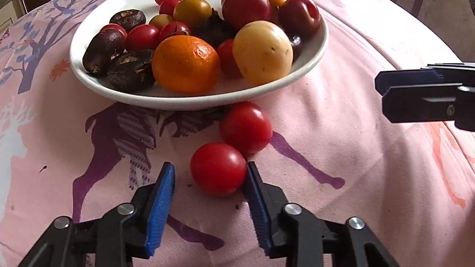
**Planning a pinch grasp on the red tomato at pixel (x=218, y=168): how wide is it (meters)? A rough figure will do.**
0.03 metres.

**In terms of depth, which comes first from the camera: the dark purple fruit at pixel (x=108, y=44) or the red tomato at pixel (x=218, y=168)?
1) the red tomato
2) the dark purple fruit**
1)

**What's the straight distance from the red tomato at pixel (x=218, y=168) over to the pink deer-print cloth at pixel (x=37, y=147)?
1) 0.16 metres
2) 0.58 metres
3) 1.11 metres
4) 0.30 metres**
1)

